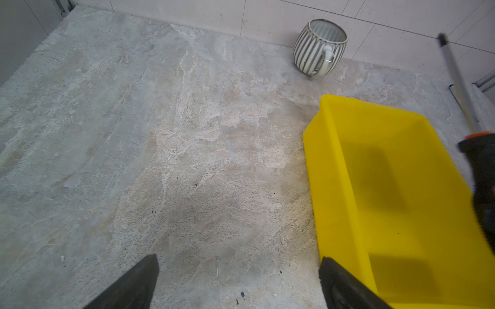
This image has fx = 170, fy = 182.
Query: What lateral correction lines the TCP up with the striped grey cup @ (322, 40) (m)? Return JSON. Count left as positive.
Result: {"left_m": -0.142}
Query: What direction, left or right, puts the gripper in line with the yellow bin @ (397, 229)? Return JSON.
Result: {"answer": "right"}
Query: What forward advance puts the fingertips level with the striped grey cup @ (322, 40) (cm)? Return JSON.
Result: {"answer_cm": 30.7}
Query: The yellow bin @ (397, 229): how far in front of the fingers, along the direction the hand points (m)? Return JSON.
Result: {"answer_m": 0.113}
